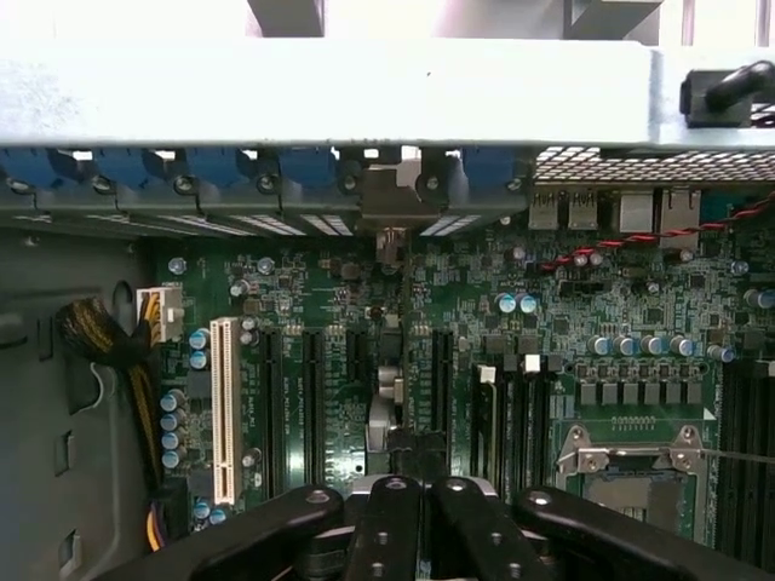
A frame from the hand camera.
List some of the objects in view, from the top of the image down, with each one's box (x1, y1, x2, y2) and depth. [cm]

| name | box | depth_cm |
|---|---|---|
| blue plastic clip | [461, 146, 516, 189] | 10.8 |
| blue plastic clip | [279, 148, 337, 189] | 10.6 |
| blue plastic clip | [93, 148, 166, 189] | 10.6 |
| blue plastic clip | [185, 148, 257, 188] | 10.5 |
| blue plastic clip | [0, 149, 81, 189] | 10.5 |
| green motherboard | [154, 224, 775, 545] | 23.1 |
| blue capacitor | [515, 293, 538, 315] | 22.2 |
| white expansion slot | [209, 317, 242, 505] | 21.8 |
| blue capacitor | [189, 328, 209, 351] | 22.1 |
| black memory slot | [258, 329, 286, 497] | 22.4 |
| black memory slot | [346, 329, 369, 386] | 22.3 |
| black memory slot | [302, 330, 326, 484] | 22.8 |
| black memory slot | [431, 330, 454, 459] | 22.1 |
| blue capacitor | [189, 351, 208, 370] | 22.1 |
| black memory slot | [529, 374, 551, 485] | 22.7 |
| blue capacitor | [160, 389, 185, 413] | 22.2 |
| blue capacitor | [161, 431, 182, 450] | 22.3 |
| blue capacitor | [161, 448, 184, 470] | 22.3 |
| blue capacitor | [193, 501, 211, 520] | 22.6 |
| blue capacitor | [209, 507, 228, 525] | 22.7 |

